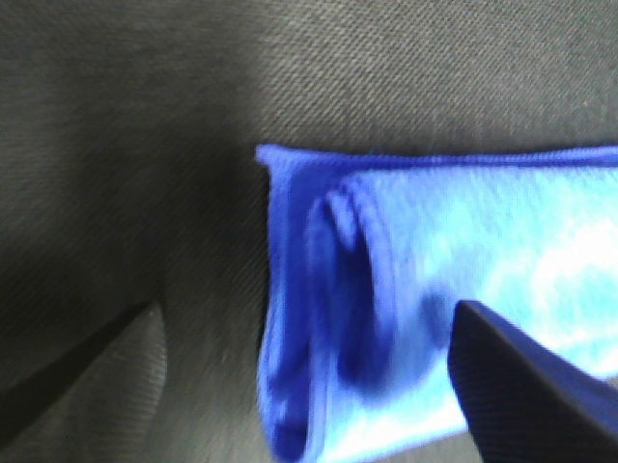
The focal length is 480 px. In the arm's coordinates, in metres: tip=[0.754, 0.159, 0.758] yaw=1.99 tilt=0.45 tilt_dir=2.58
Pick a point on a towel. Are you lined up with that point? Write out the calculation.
Towel: at (380, 240)
Going straight down, the gripper lands at: (285, 315)
Offset right in the image ~ 0.020 m
Offset up in the image ~ 0.024 m
Image right, in the arm's axes = (cos(yaw), sin(yaw)) = (cos(1.99), sin(1.99)) = (-0.407, 0.913)
Image up, in the arm's axes = (-sin(yaw), cos(yaw)) = (-0.913, -0.407)
Move = offset right * image right + offset up * image up = 0.020 * (-0.407, 0.913) + 0.024 * (-0.913, -0.407) = (-0.030, 0.008) m
Goal = tip + move = (0.754, 0.159) + (-0.030, 0.008) = (0.724, 0.167) m
Length of the move = sqrt((-0.030)**2 + 0.008**2) = 0.031 m
Lined up (within 0.02 m)? 0.031 >= 0.02, so no
